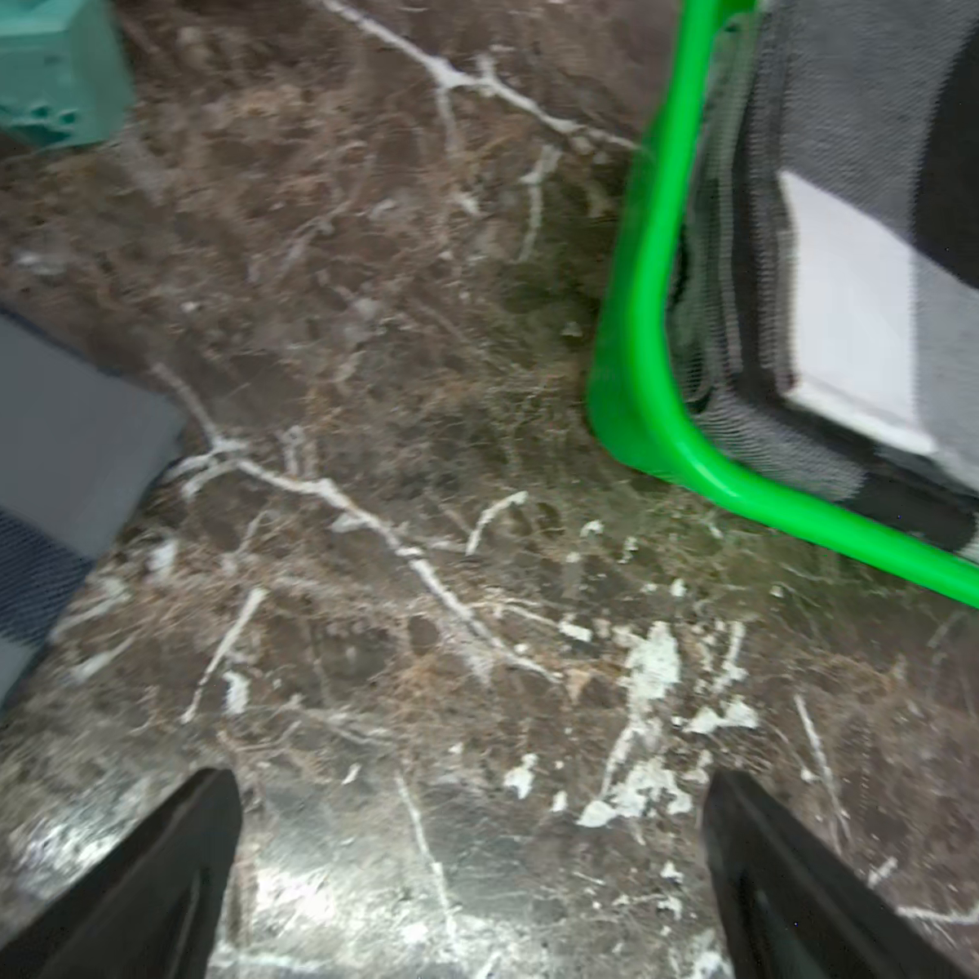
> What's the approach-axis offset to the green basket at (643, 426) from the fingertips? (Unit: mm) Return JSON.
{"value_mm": 131}
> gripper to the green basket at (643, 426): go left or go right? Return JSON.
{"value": "right"}
